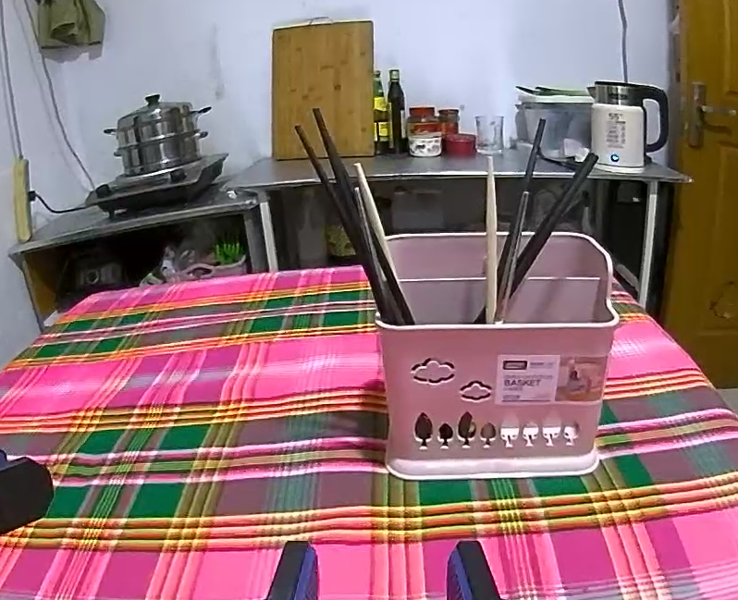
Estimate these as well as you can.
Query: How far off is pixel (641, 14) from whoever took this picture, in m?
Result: 1.579 m
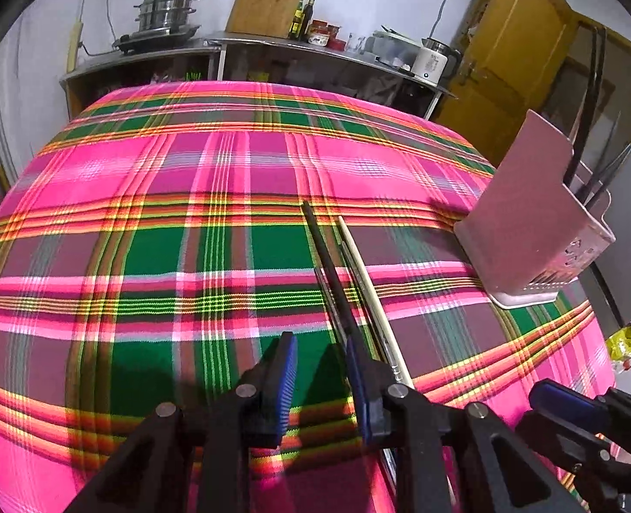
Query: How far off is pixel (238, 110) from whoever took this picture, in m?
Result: 0.283 m
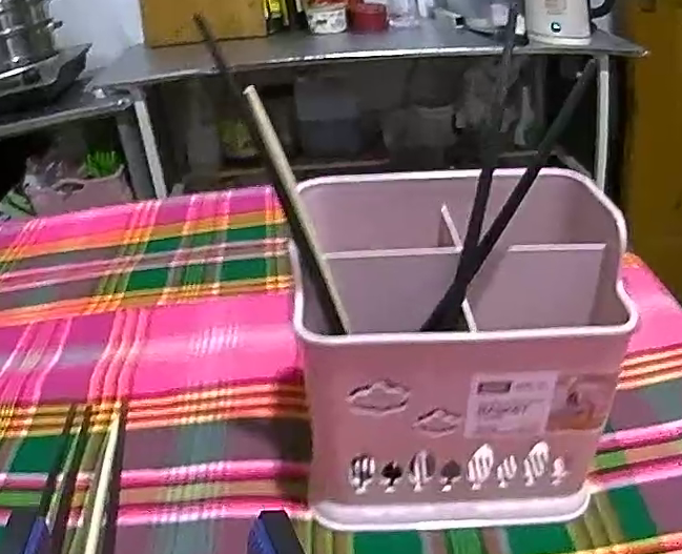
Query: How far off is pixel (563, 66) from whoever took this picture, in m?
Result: 1.600 m
